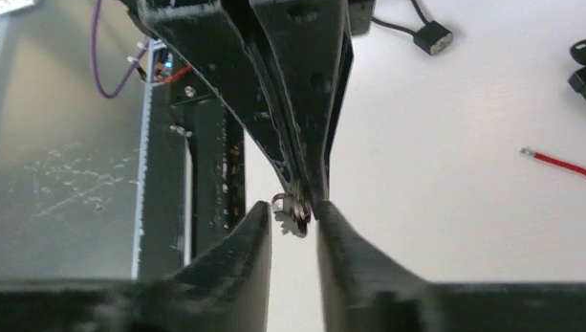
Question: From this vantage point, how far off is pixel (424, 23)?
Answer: approximately 49.9 cm

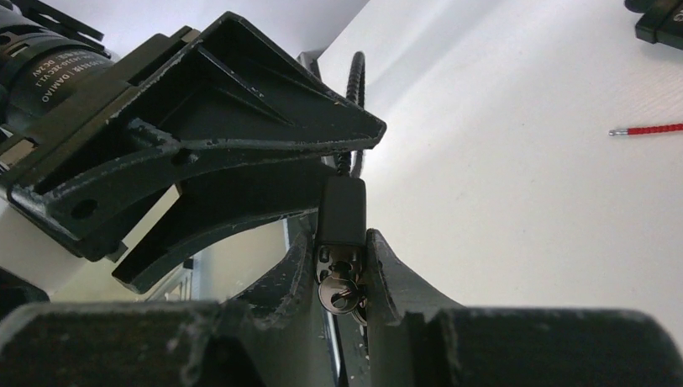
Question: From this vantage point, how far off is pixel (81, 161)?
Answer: approximately 11.0 cm

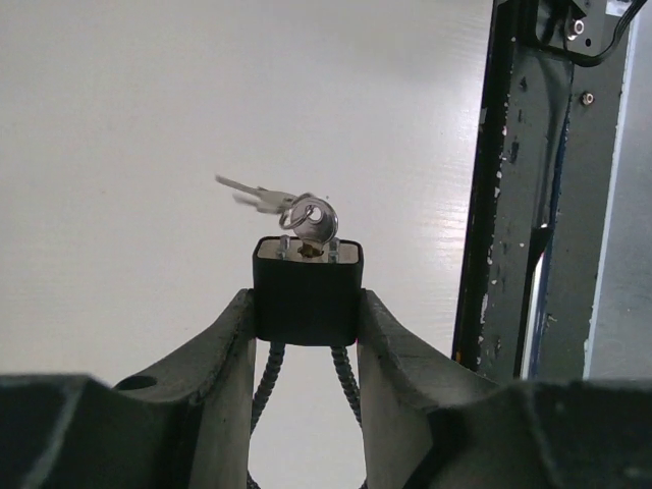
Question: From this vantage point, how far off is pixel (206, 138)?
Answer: approximately 25.9 cm

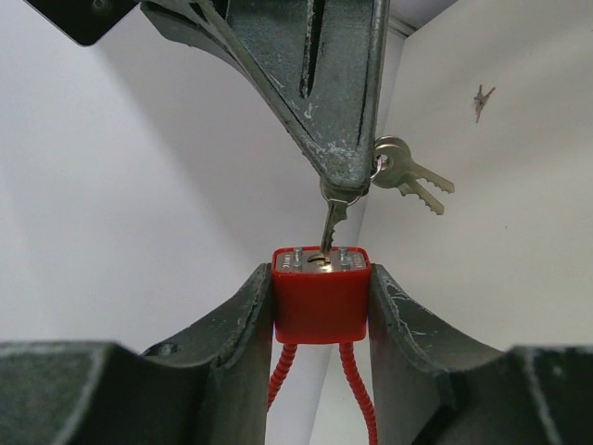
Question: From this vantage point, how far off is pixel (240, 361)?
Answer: approximately 7.5 cm

